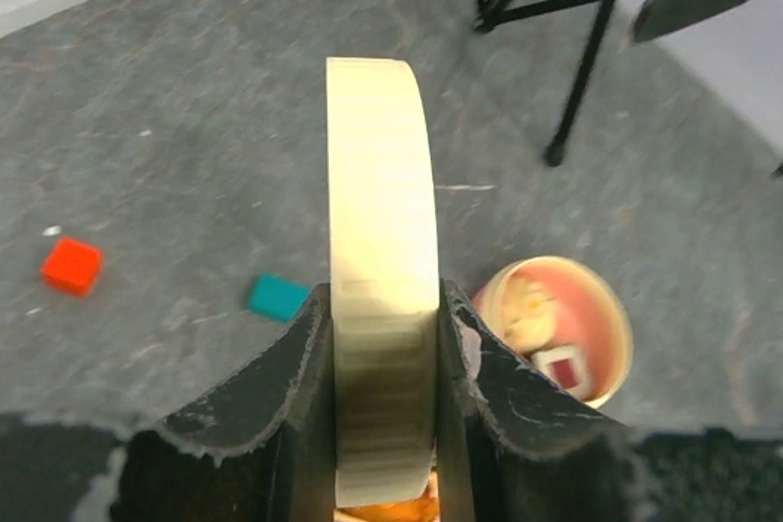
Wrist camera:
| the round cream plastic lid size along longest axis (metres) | 0.10 |
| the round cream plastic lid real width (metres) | 0.02 |
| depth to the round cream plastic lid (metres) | 0.12 |
